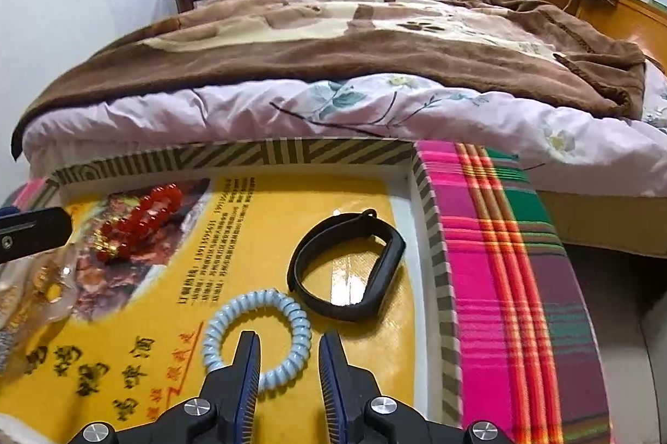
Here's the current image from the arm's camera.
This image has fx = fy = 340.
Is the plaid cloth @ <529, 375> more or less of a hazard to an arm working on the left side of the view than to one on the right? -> Less.
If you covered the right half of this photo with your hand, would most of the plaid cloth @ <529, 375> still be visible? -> No.
